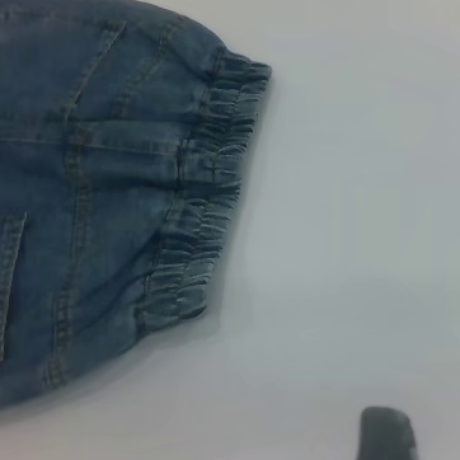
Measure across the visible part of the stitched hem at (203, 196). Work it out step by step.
Real size ≈ 4.0 cm
Edge pixels: (177, 190), (234, 205)
Size in the image = sqrt((234 - 177)^2 + (205 - 190)^2) = 59 px
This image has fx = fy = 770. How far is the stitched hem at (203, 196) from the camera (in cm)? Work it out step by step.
Depth = focal length * real size / size in the image = 770 * 4.0 / 59 = 52.2 cm
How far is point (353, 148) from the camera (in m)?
0.52
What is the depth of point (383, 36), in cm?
57.4
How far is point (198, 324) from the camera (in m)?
0.46
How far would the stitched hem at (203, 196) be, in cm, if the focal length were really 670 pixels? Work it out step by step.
Depth = focal length * real size / size in the image = 670 * 4.0 / 59 = 45.4 cm
